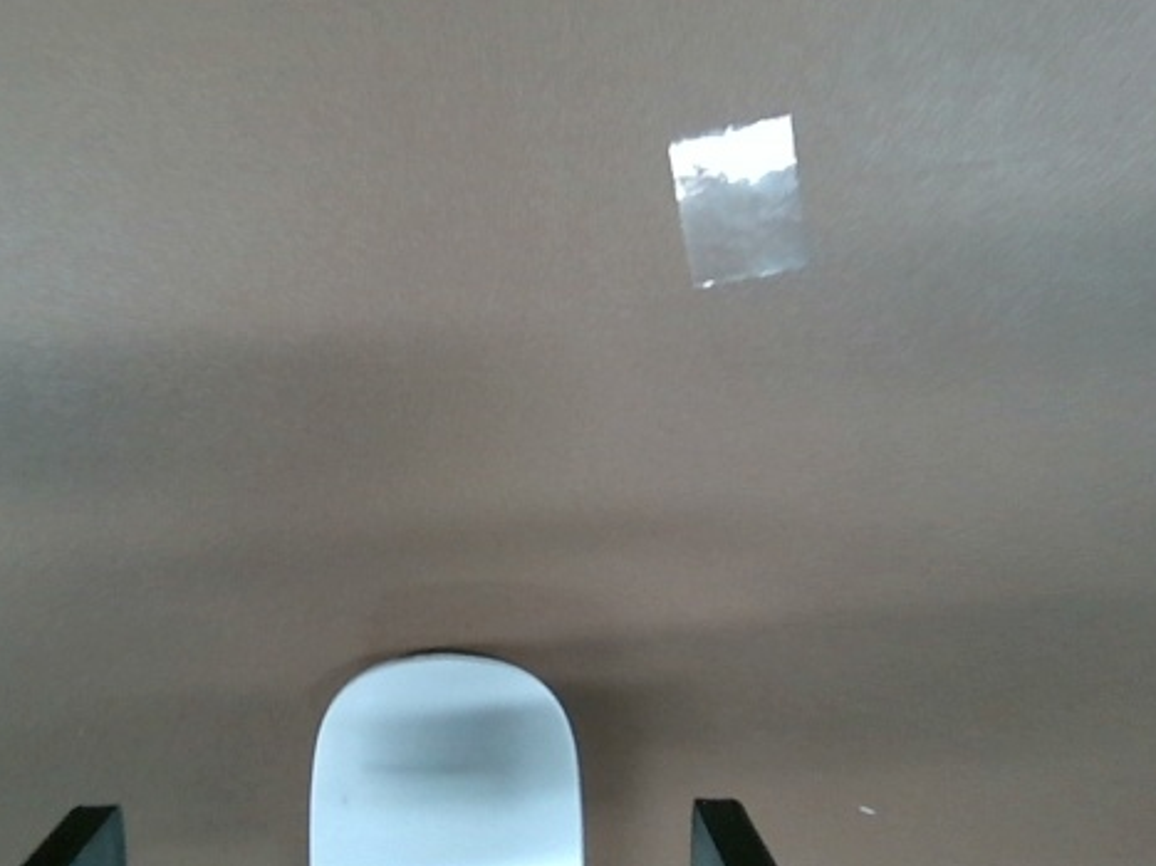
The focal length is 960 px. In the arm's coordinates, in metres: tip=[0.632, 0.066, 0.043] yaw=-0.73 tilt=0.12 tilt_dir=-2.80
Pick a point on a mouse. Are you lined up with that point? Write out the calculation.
Mouse: pixel (446, 844)
Spot straight below the gripper: (436, 710)
Gap right in the picture ≈ 0.001 m
Gap up in the picture ≈ -0.028 m
Picture right, in the arm's axes = (cos(yaw), sin(yaw)) = (cos(-0.73), sin(-0.73)) = (0.745, -0.667)
Picture up, in the arm's axes = (-sin(yaw), cos(yaw)) = (0.667, 0.745)
Move = gap right * picture right + gap up * picture up = 0.001 * (0.745, -0.667) + (-0.028) * (0.667, 0.745) = (-0.018, -0.022) m
Goal = tip + move = (0.632, 0.066) + (-0.018, -0.022) = (0.614, 0.044) m
Length of the move = sqrt((-0.018)^2 + (-0.022)^2) = 0.028 m
Lined up (within 0.02 m)? 0.028 >= 0.02, so no
